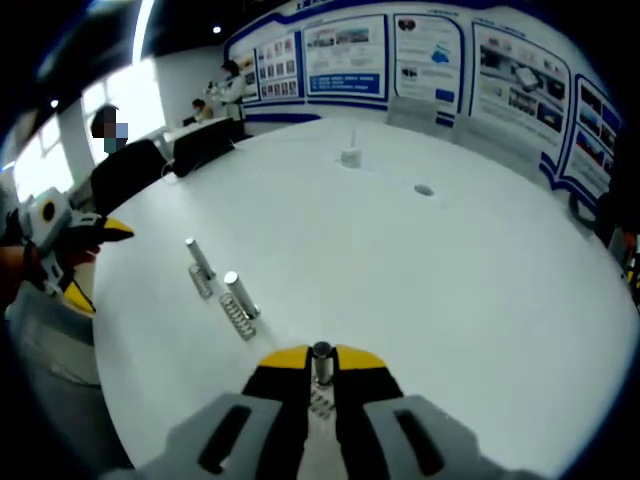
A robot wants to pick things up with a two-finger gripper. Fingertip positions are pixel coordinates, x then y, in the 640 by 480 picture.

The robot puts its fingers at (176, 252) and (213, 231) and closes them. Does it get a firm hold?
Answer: No

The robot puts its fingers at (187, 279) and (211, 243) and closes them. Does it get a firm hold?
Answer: Yes

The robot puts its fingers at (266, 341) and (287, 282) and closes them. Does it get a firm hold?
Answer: No

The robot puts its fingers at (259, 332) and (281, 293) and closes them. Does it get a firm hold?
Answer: No

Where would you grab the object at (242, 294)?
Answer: [[223, 313], [248, 279]]

